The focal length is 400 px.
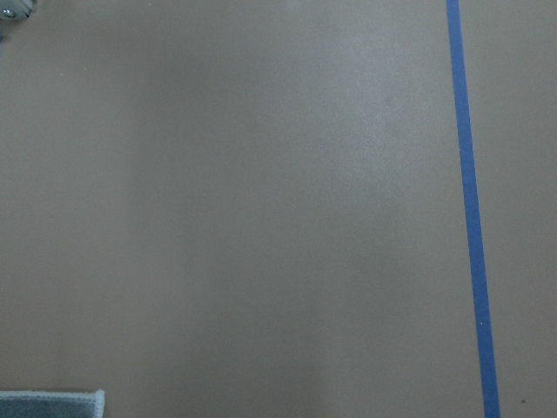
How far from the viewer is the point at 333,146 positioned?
31.6cm

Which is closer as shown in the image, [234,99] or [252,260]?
[252,260]

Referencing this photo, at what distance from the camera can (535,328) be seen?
275 mm

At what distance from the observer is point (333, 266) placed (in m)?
0.296

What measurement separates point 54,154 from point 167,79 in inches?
4.45

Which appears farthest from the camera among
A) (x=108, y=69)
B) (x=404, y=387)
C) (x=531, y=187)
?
(x=108, y=69)

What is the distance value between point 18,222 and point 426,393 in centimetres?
33.4

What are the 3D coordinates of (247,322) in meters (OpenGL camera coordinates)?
(-0.023, -0.083, -0.291)

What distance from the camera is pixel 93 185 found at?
0.325 m

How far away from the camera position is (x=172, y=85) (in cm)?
34.0

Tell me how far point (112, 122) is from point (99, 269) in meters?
0.122

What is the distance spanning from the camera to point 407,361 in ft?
0.909

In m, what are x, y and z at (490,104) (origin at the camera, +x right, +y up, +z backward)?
(0.166, 0.081, -0.314)

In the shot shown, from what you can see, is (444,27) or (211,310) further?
(444,27)

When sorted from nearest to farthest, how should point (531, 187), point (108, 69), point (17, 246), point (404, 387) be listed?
point (404, 387)
point (531, 187)
point (17, 246)
point (108, 69)

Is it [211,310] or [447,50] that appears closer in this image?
[211,310]

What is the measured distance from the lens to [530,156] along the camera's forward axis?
303 mm

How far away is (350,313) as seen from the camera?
0.287 m

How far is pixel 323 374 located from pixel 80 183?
0.240m

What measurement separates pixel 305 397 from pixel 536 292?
0.177 m

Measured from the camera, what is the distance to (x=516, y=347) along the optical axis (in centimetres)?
27.4

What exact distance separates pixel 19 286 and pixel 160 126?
166 millimetres

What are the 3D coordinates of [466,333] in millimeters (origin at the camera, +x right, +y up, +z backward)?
(130, -88, -278)
